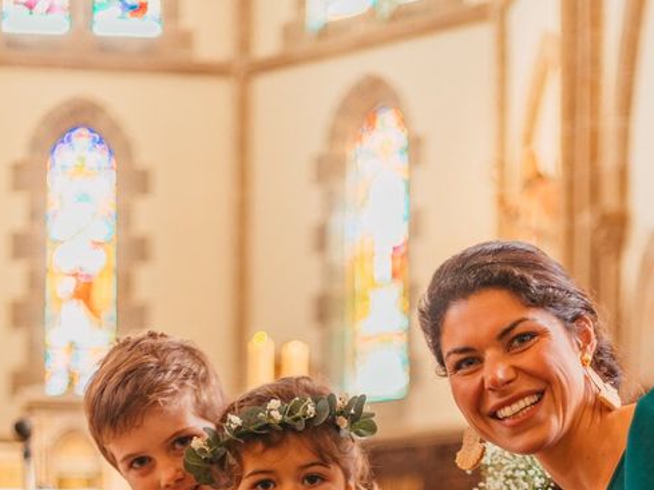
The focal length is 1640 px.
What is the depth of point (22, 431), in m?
4.184
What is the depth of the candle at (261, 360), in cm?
600.8
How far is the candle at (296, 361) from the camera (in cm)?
666.8
